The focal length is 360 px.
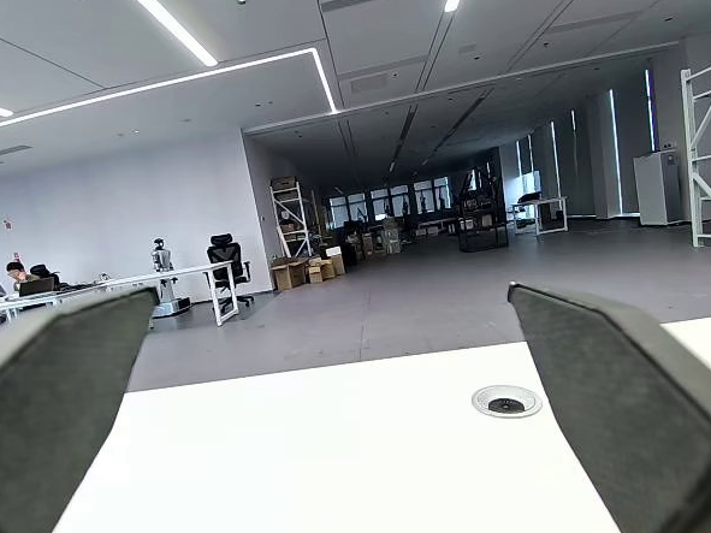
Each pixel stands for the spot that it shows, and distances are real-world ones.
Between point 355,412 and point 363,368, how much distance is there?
0.156 meters

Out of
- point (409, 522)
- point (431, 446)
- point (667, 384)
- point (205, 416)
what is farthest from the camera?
point (205, 416)

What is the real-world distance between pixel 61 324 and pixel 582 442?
0.332 ft

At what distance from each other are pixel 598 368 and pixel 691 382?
16 millimetres

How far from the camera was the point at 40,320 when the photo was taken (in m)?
0.065

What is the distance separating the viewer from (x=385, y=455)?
12.56 inches

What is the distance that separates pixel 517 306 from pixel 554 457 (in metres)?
0.259

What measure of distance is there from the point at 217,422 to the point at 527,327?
0.452m

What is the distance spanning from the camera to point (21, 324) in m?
0.065

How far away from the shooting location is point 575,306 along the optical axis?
70 mm

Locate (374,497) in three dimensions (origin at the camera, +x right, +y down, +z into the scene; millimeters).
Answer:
(15, 176, 267)

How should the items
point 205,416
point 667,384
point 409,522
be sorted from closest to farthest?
point 667,384 < point 409,522 < point 205,416

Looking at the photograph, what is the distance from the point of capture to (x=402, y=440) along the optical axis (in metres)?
0.337

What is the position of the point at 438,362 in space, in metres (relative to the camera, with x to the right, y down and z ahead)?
(0.124, 0.144, 0.535)

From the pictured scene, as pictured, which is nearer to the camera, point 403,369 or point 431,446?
point 431,446

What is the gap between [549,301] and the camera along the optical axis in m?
0.080

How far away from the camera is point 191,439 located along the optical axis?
1.340 ft

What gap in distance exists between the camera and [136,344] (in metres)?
0.088

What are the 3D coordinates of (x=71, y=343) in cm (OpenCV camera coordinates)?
(-5.4, 1.5, 6.9)

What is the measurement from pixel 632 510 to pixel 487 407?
0.349m

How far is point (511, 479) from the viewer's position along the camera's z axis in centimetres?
26.2

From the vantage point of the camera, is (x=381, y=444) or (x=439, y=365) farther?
(x=439, y=365)

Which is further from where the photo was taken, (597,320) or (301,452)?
(301,452)
